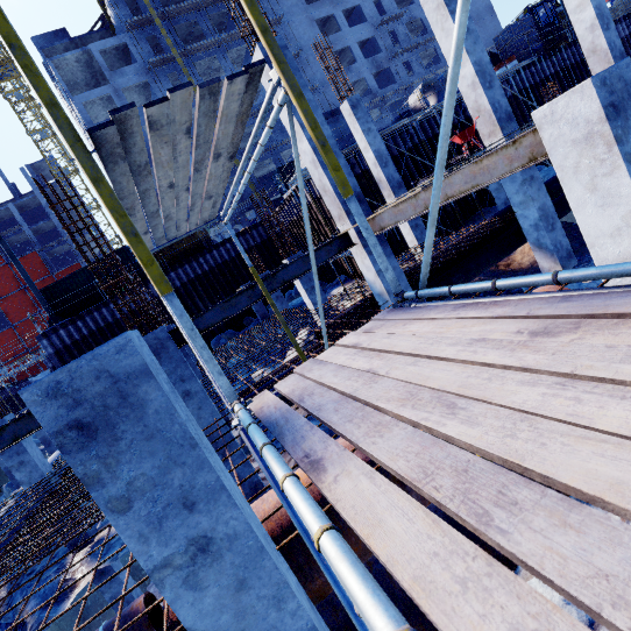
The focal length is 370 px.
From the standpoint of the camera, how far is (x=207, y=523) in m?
2.22

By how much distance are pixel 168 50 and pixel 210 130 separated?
45968 millimetres

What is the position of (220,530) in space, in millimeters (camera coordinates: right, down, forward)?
(-579, 1306, 2247)

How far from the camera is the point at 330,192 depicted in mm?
8167

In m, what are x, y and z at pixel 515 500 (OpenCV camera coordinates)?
(0.44, 0.41, 0.85)

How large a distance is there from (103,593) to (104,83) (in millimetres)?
49340

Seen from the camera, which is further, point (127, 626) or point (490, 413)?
point (127, 626)

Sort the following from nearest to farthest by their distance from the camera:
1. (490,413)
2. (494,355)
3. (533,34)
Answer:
(490,413)
(494,355)
(533,34)

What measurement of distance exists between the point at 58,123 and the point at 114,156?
455 mm

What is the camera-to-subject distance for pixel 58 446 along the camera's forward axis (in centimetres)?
196

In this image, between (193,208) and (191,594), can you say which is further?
(193,208)

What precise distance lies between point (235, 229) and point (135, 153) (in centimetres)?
3901

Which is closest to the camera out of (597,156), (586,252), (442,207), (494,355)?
(494,355)

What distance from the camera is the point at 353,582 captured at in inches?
30.8

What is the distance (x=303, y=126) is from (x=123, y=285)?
4.84 m

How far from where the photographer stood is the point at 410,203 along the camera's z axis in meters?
6.69

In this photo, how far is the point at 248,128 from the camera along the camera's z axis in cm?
4295

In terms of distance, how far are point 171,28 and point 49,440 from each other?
40937mm

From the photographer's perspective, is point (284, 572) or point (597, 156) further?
point (597, 156)

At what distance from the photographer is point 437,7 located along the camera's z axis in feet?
30.5

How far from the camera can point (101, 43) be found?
3598 centimetres

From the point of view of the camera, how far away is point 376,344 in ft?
7.70

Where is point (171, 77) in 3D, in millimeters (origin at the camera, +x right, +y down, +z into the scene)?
(-15764, -26031, 40095)
